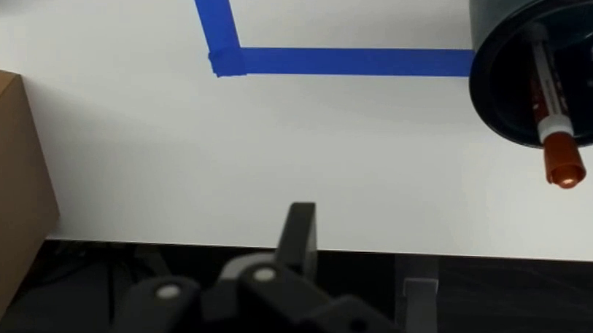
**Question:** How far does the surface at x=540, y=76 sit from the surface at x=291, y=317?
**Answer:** 233mm

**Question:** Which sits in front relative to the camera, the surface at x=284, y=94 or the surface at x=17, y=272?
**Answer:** the surface at x=284, y=94

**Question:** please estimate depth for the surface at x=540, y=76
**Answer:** 274mm

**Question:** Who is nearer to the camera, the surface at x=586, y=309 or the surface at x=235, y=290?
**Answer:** the surface at x=235, y=290

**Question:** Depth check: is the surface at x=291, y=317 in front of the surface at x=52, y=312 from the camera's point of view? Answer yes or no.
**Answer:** yes

